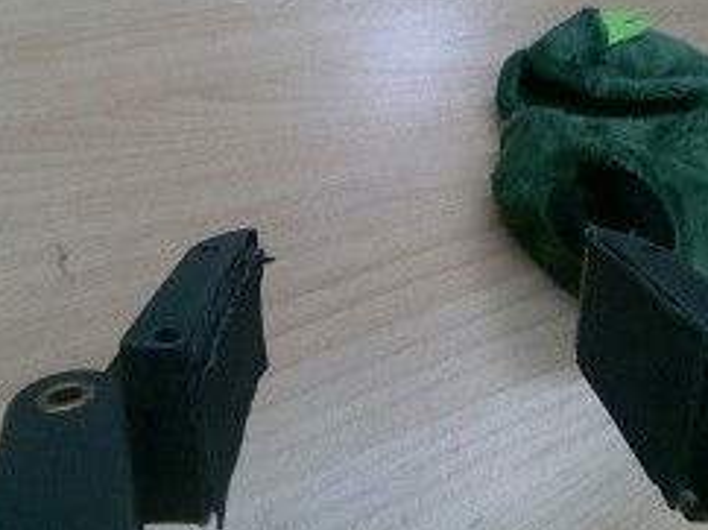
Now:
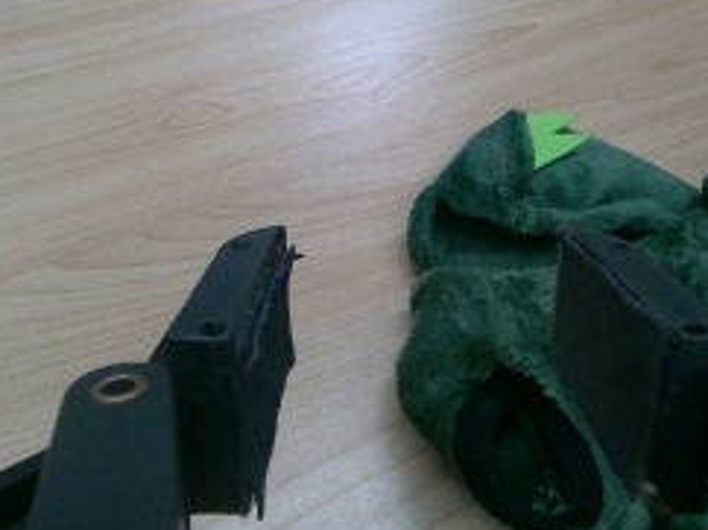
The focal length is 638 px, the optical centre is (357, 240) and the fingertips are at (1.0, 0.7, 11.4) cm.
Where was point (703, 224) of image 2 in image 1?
out of view
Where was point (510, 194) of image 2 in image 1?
[587, 63]
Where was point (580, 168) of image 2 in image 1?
[648, 47]
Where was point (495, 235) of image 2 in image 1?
[572, 100]
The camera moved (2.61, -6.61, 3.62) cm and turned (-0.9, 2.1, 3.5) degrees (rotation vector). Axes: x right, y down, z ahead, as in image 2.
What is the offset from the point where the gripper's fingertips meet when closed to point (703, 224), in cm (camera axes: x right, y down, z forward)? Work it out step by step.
In image 1: out of view, so can't triangulate
Depth by eye: about 21.6 cm
Right of the camera = (x - centre x) * depth / focal length = (703 - 357) * 21.6 / 638 = 11.7 cm
Down from the camera = (y - centre y) * depth / focal length = (224 - 240) * 21.6 / 638 = -0.5 cm
Offset = (right, down, depth) - fingertips = (11.7, -0.5, 21.6) - (1.0, 0.7, 11.4) = (10.7, -1.2, 10.2) cm
Between the fingers? no
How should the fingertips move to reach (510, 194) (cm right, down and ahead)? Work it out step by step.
In image 1: (587, 63)
Lens distortion: small
With the camera's turn undone = (587, 63) rotated by (0.9, -2.1, -3.5) degrees = (551, 41)
Shift in y = 41 - 194 = -153 px
Pixels from centre = 41 - 240 = -199 px
Depth = (focal length * move down - pixels from centre * move ahead) / shift = (638 * (-6.61) - (-199) * 3.62) / (-153) = (-4217.18 - (-720.38)) / (-153) = -3496.8 / (-153) = 22.9 cm
Right of the camera = (x - centre x) * depth / focal length = (510 - 357) * 22.9 / 638 = 5.5 cm
Down from the camera = (y - centre y) * depth / focal length = (194 - 240) * 22.9 / 638 = -1.7 cm
Offset = (right, down, depth) - fingertips = (5.5, -1.7, 22.9) - (1.0, 0.7, 11.4) = (4.5, -2.4, 11.5) cm
Between the fingers? no
